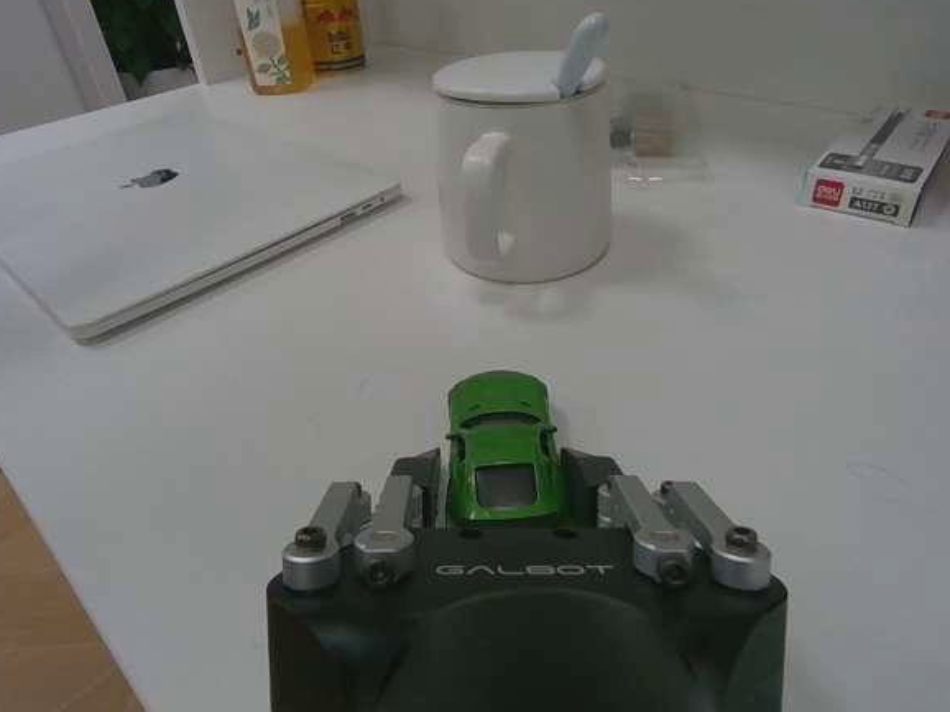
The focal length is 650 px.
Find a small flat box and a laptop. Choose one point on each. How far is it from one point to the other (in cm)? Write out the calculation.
Small flat box: pixel (885, 165), depth ≈ 36.3 cm
Laptop: pixel (168, 214), depth ≈ 40.7 cm
Gap across the image ≈ 42.9 cm
Depth gap = 40.7 − 36.3 = 4.4 cm
Straight-line distance = √(gap across the image² + depth gap²) = √(42.9² + 4.4²) = 43.1 cm
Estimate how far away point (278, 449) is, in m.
0.249
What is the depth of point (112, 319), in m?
0.313
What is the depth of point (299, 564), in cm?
11.7
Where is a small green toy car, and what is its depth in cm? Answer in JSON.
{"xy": [498, 441], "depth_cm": 20.8}
